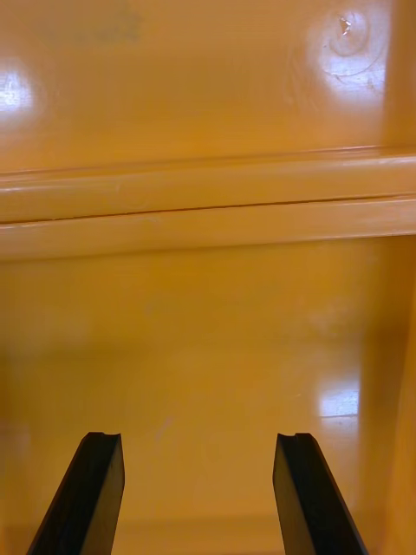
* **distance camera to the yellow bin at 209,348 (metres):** 0.221
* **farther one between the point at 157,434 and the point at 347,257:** point at 157,434
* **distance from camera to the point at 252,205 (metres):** 0.132
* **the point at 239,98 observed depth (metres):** 0.178
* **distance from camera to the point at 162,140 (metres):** 0.184
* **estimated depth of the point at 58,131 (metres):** 0.183
